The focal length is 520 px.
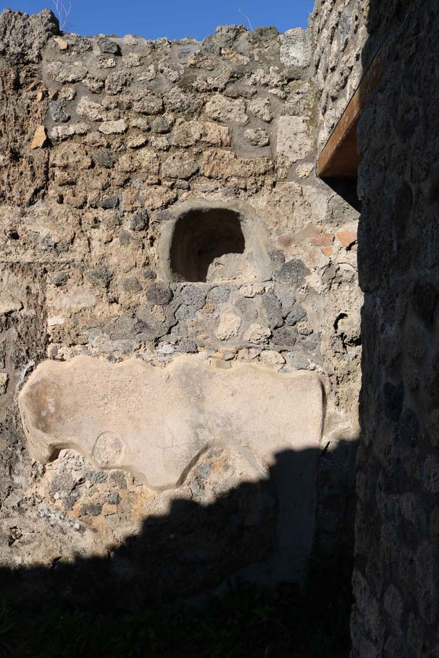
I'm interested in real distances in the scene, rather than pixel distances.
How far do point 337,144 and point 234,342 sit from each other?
124 centimetres

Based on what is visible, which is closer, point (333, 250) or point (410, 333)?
point (410, 333)

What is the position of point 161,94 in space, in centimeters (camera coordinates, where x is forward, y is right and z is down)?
(307, -35, -140)

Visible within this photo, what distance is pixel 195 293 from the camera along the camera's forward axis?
10.2 ft

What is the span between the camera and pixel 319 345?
304cm

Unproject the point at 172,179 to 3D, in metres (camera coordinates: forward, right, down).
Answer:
(3.11, -0.28, -0.90)

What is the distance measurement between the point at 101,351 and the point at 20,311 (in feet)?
1.71

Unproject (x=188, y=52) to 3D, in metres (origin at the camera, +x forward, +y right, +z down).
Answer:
(3.09, -0.19, -1.65)

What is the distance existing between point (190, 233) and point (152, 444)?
1343mm

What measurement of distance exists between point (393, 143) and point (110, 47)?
7.17ft

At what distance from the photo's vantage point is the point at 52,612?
9.64 feet

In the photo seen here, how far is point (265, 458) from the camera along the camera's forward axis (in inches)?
117

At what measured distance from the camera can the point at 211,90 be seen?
10.1ft

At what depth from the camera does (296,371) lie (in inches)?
120

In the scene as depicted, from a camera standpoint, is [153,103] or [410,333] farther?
[153,103]

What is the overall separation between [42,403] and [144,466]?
0.70 meters

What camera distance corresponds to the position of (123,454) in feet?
9.78

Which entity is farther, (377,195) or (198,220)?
(198,220)

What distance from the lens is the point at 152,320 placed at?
312cm

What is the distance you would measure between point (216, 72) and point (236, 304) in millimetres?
1388

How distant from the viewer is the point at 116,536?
2.98 m
